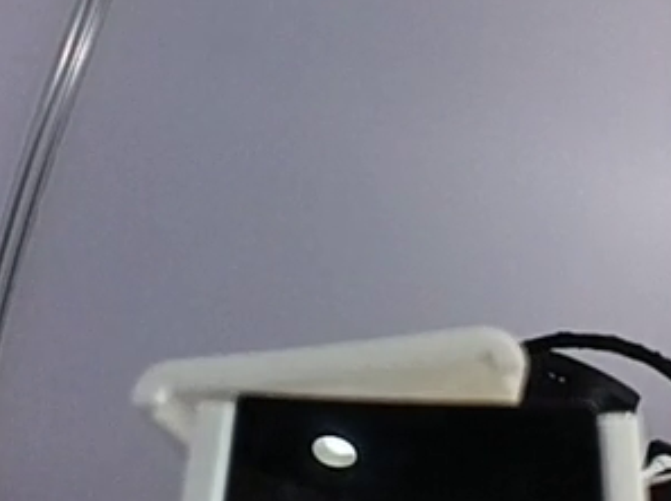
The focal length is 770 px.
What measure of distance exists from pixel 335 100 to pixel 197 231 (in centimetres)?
21.7

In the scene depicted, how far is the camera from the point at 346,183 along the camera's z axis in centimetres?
84.2

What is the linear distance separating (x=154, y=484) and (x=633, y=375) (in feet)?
1.836

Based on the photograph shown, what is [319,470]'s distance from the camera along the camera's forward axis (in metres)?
0.073

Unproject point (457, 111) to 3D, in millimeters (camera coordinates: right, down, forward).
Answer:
(131, -150, 817)

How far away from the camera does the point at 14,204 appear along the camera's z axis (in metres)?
0.920

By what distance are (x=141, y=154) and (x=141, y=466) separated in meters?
0.372

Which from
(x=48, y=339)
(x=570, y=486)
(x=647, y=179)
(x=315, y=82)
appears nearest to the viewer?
(x=570, y=486)

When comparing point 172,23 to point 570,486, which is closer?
point 570,486

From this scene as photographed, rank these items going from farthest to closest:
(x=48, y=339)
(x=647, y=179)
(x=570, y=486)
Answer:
(x=48, y=339) → (x=647, y=179) → (x=570, y=486)

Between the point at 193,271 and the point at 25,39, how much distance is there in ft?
1.118

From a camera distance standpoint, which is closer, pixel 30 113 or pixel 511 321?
pixel 511 321

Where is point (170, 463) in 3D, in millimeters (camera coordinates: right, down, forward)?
(-196, 252, 876)

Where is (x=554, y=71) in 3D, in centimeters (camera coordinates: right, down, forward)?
(23.6, -19.4, 79.5)

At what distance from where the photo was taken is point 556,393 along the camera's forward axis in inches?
12.93

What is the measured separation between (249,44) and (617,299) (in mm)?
505

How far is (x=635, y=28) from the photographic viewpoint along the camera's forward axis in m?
0.775

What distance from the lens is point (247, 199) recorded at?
34.18 inches

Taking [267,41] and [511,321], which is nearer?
[511,321]

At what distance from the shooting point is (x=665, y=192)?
0.761 metres

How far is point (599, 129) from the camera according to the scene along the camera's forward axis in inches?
30.72

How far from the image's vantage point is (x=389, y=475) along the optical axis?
7.2cm

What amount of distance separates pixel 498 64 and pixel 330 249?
0.273 m
